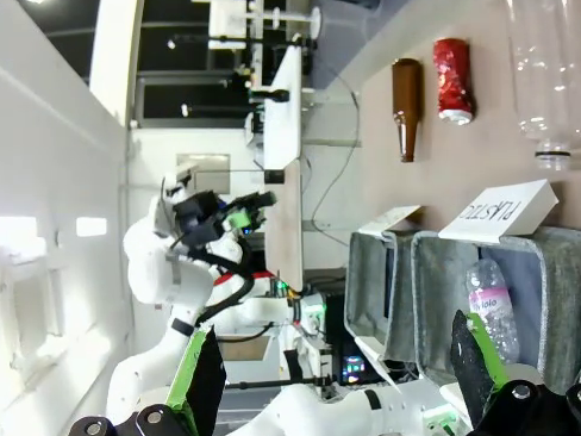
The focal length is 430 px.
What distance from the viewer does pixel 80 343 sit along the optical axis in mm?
3632

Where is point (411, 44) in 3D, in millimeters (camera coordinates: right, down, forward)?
(789, -1160, 2656)

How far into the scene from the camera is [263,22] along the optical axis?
526.0 centimetres

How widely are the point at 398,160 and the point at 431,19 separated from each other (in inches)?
76.18

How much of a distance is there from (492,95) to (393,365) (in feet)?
1.61

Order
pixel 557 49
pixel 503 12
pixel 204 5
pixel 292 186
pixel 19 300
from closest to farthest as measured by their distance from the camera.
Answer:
pixel 557 49 → pixel 503 12 → pixel 292 186 → pixel 19 300 → pixel 204 5

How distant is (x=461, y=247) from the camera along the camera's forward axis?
60.2 cm

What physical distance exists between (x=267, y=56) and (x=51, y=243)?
3450 mm

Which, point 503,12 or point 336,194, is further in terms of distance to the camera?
point 336,194

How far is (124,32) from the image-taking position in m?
5.43

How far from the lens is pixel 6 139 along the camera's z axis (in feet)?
7.95

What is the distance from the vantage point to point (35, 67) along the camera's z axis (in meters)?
2.77

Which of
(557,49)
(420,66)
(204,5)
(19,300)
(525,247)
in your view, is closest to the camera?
(525,247)

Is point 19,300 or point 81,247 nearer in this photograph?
point 19,300

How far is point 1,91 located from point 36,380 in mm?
2012

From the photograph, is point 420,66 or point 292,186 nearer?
point 420,66

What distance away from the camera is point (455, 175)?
66.7 cm

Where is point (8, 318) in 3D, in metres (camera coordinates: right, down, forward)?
(-1.854, 0.635, 2.371)

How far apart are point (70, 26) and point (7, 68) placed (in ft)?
11.17

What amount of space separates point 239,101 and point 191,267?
5.74 metres

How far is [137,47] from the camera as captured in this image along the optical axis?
5767mm

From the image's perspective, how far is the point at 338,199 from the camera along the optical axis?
2909mm

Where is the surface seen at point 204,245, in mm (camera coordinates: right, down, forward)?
(-153, 49, 759)
